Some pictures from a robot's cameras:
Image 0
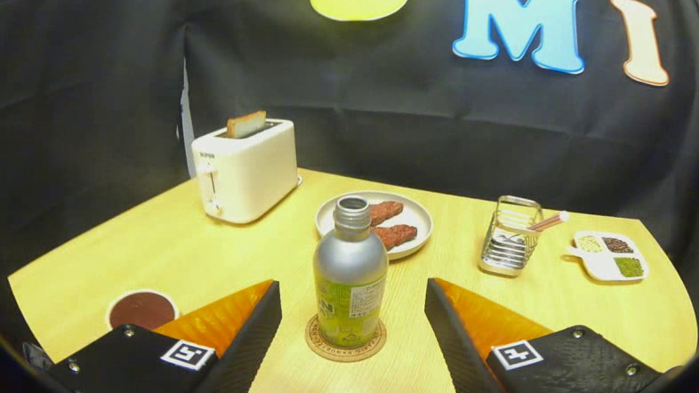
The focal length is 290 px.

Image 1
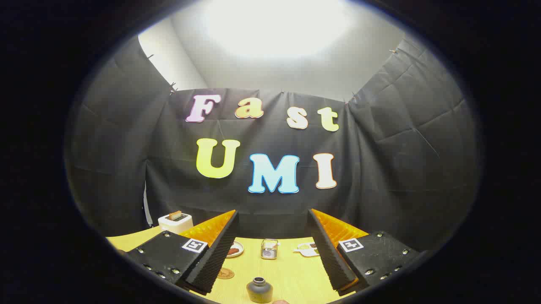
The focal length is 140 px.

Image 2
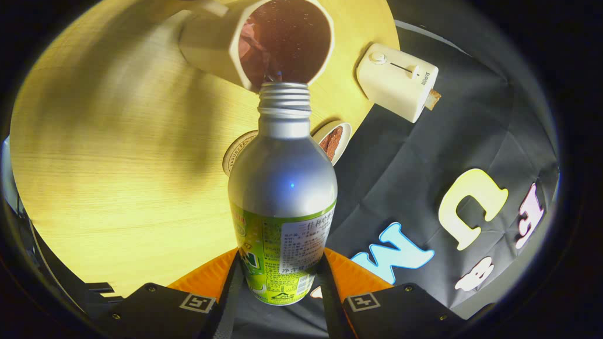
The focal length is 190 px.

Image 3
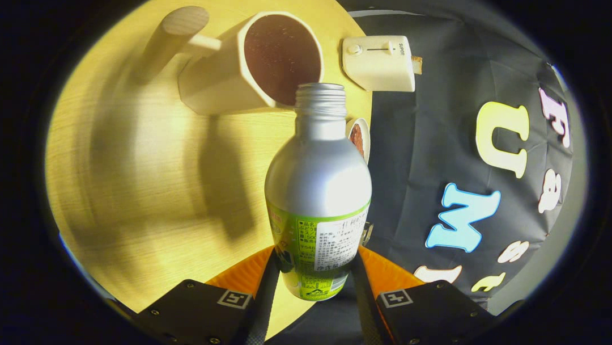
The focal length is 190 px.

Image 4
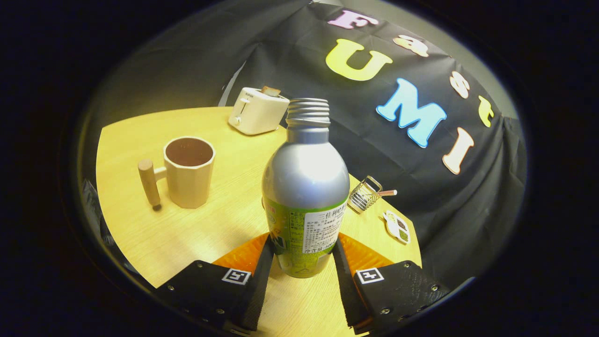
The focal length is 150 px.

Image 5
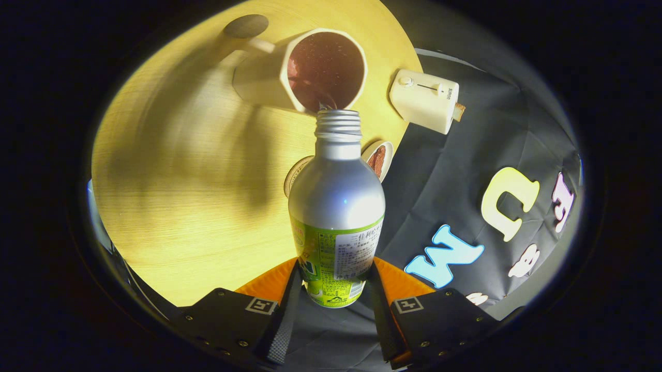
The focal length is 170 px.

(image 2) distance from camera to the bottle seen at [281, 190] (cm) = 8.1
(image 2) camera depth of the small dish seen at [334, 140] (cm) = 50.2
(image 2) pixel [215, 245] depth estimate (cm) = 42.2
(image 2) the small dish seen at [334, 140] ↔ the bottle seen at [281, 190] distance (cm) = 44.3
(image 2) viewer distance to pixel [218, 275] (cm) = 9.1
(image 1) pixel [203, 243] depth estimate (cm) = 6.7
